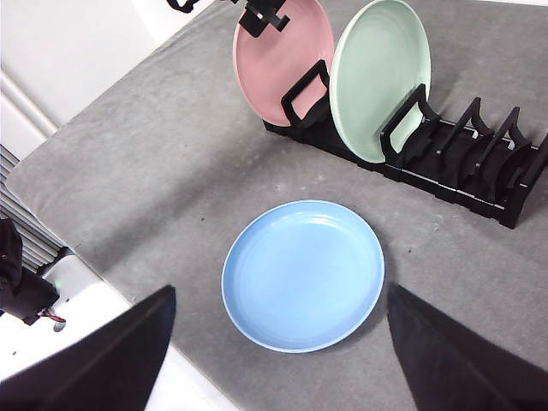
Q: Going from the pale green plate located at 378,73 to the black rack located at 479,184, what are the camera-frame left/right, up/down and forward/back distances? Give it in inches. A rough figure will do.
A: 4 right, then 6 down, then 2 back
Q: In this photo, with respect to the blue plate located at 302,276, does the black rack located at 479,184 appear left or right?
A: right
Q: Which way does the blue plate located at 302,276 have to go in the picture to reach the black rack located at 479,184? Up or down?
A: up
